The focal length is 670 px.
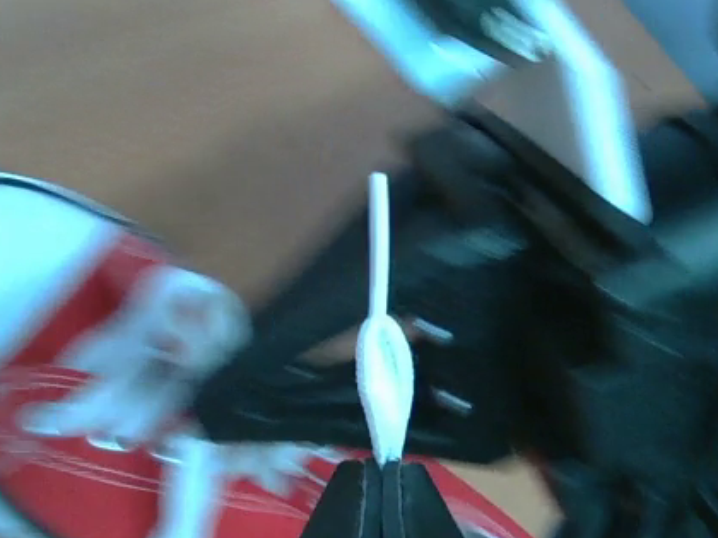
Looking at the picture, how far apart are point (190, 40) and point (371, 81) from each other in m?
0.096

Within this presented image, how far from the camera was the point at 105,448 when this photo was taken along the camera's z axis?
185 millimetres

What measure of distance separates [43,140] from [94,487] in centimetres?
13.2

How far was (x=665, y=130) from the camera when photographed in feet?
0.514

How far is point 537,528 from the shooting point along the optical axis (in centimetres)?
28.2

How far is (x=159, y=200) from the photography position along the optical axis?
0.854 feet

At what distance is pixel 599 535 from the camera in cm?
29.8

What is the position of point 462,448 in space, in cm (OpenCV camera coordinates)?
(2.5, 4.2, 15.8)

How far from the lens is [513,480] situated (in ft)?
0.938

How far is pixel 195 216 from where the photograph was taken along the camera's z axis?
0.265 m

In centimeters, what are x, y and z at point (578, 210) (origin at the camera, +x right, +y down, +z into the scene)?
(4.2, -1.1, 12.8)

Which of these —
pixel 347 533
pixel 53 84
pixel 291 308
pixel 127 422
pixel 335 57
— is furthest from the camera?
pixel 335 57

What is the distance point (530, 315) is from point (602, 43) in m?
0.428

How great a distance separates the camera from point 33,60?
0.259 meters

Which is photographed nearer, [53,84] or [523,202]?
[523,202]

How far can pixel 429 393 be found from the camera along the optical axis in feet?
0.499

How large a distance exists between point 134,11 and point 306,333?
0.699ft

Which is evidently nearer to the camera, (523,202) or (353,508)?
(353,508)

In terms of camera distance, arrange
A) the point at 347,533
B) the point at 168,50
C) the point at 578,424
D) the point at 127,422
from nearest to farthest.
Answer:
the point at 347,533, the point at 578,424, the point at 127,422, the point at 168,50

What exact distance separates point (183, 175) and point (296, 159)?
0.055m

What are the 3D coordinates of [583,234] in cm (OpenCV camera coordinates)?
(4.3, -0.7, 12.7)

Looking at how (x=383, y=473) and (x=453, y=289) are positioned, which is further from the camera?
(x=453, y=289)

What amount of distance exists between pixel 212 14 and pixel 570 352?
0.843 feet
